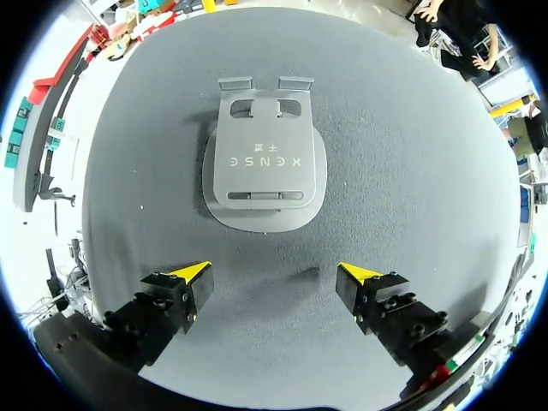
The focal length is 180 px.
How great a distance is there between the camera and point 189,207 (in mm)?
115

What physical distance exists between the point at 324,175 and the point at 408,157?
0.084 metres

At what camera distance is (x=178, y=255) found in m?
0.113

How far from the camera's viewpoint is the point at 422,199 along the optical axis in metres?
0.122

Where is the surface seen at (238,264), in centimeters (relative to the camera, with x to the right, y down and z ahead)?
(-2.5, 4.2, 11.5)

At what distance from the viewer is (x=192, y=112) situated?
11.7 cm

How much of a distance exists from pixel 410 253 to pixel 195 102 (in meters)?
0.218

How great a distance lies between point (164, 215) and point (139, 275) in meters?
0.063

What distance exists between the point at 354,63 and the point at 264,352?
0.273 meters

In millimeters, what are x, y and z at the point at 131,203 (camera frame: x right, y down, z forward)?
(-116, 2, 112)

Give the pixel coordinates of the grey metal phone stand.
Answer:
(264, 167)

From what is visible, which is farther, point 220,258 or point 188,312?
point 220,258

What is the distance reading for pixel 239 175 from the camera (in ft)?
0.324

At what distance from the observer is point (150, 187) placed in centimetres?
11.4

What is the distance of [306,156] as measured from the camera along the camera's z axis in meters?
0.100

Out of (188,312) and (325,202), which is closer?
(188,312)

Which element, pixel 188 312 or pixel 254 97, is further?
pixel 254 97

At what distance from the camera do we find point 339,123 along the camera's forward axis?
12.1 cm
